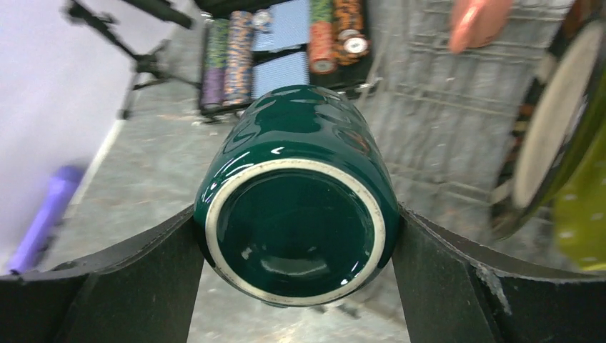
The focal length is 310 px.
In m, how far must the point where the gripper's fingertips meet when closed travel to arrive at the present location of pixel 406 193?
0.285

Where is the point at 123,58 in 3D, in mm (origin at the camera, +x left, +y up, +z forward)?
(381, 244, 655)

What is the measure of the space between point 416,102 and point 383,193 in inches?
13.88

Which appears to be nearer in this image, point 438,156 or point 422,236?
point 422,236

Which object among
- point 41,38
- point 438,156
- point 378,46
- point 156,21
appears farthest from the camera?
point 156,21

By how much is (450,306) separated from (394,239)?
0.130 ft

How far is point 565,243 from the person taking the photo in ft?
0.959

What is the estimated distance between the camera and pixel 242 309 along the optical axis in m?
0.432

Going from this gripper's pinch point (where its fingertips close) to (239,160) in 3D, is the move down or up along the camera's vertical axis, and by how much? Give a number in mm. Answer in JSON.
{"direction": "up", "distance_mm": 21}

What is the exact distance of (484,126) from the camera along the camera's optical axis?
38.9 cm

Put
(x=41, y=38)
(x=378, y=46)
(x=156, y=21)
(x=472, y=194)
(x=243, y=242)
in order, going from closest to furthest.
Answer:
(x=243, y=242), (x=472, y=194), (x=378, y=46), (x=41, y=38), (x=156, y=21)

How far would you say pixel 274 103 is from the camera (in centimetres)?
14.1

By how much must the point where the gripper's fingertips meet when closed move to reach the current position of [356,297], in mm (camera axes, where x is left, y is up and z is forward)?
(-70, -140, 235)

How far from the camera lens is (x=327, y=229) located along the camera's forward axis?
123mm

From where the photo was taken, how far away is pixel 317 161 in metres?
0.107

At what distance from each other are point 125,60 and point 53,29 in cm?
13.3

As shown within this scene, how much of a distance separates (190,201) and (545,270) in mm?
507

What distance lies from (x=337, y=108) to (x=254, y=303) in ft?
1.187

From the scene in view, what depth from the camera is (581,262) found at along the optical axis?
261 millimetres

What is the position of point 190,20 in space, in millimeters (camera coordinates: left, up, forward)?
(175, 240, 484)

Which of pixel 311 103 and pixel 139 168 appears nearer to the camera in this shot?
pixel 311 103

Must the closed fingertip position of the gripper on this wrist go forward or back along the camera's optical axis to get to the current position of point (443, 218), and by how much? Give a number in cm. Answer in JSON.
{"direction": "forward", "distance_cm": 22.6}

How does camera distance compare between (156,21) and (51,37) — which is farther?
(156,21)

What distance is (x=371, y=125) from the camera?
0.442m

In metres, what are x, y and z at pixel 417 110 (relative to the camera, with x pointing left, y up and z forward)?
(-0.160, 0.085, 0.424)

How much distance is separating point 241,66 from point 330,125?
0.423 metres

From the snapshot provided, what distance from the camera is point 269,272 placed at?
12.8cm
